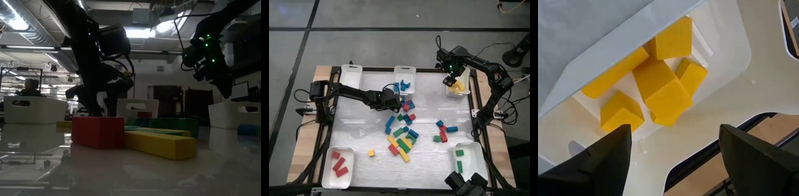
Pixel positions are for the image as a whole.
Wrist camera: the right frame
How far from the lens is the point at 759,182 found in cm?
7.4

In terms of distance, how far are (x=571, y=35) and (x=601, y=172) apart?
0.477 feet

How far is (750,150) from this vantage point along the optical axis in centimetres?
7.8

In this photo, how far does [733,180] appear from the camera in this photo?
0.304ft

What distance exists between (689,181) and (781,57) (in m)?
0.237

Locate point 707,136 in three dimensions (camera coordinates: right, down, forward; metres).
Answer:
(0.040, 0.041, 0.214)

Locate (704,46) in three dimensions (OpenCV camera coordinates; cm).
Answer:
(3.6, -5.2, 20.9)

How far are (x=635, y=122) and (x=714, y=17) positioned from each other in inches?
4.96

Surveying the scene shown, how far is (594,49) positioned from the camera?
0.160 meters

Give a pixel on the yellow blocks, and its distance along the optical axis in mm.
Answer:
(661, 86), 153 mm

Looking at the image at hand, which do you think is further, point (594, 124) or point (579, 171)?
point (594, 124)

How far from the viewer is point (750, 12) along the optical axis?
18.8 cm

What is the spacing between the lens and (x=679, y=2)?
0.396 ft

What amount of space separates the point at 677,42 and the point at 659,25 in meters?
0.062

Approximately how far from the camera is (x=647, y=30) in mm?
115

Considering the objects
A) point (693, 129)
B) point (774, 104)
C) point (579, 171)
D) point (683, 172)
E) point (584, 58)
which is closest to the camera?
point (579, 171)

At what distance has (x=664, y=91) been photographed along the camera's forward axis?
0.506 feet

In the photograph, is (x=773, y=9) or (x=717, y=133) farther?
(x=717, y=133)
